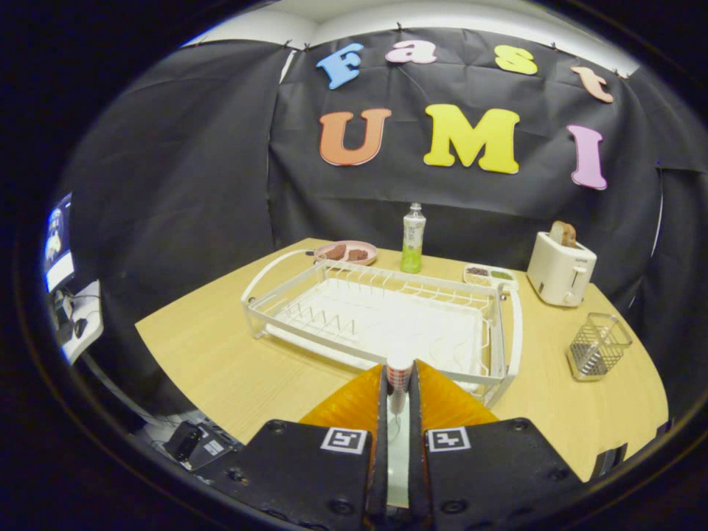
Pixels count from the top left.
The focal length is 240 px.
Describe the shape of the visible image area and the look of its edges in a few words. Rounded fisheye view with dark edges
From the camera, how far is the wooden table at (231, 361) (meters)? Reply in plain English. The distance between the camera and the wooden table at (231, 361) comes out to 0.312 m.
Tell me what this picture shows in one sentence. A gripper holding a bottle with a white cap faces a wooden table with a white dish rack, a toaster with bread in it, a green-labelled bottle, a pink plate and a wire basket, in front of a black curtain with colourful letters.
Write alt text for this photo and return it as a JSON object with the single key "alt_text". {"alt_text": "Fisheye view from a gripper over a wooden table with a white dish rack, a toaster and a bottle, with colourful letters on a black curtain behind."}
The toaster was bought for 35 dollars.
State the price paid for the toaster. 35 dollars
